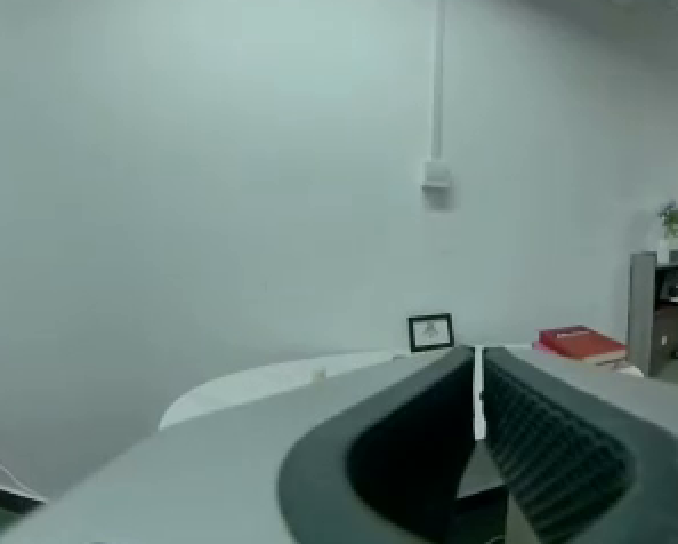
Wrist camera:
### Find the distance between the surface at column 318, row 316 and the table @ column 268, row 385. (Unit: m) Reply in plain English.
Measured point to point, the surface at column 318, row 316 and the table @ column 268, row 385 are 0.269 m apart.

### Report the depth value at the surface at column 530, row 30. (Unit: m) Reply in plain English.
In camera coordinates, the surface at column 530, row 30 has a depth of 1.031 m.

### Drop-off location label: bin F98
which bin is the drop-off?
The drop-off is bin F98.

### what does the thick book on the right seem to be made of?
It looks like paper pages with a card cover.

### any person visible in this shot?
No, nobody visible.

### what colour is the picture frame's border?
The frame's border is black.

